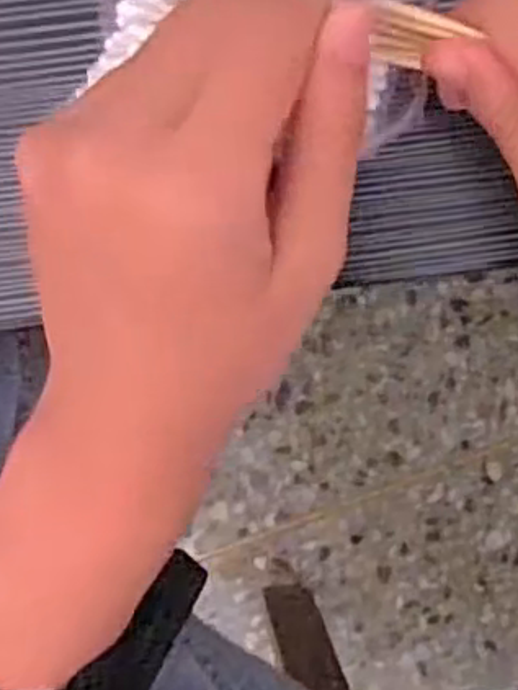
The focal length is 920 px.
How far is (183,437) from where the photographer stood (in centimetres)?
22.3

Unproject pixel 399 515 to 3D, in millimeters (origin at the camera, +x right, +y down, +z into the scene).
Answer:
(115, 135, 752)

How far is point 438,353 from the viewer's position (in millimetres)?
737

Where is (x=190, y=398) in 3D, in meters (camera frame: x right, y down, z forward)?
(-0.015, 0.011, 0.218)

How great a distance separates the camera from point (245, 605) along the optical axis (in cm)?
77.1

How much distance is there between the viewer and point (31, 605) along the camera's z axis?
9.49 inches

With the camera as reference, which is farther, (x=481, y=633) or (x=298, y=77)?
(x=481, y=633)

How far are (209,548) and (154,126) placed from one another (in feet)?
2.022

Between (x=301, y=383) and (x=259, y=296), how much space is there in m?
0.549

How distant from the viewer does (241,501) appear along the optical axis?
2.499 feet

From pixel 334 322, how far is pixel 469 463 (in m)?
0.158

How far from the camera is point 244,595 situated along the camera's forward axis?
77.1 cm

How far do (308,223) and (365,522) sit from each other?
582mm

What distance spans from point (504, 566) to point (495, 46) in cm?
61.2

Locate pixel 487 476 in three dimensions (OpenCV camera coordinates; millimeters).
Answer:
(186, 106, 745)

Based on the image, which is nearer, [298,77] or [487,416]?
[298,77]

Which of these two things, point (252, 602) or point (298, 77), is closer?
point (298, 77)

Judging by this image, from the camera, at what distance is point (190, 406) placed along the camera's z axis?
0.718 ft

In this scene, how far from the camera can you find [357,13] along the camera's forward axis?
193 mm

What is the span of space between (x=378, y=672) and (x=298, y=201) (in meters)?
0.636

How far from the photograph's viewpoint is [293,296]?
21.1 centimetres
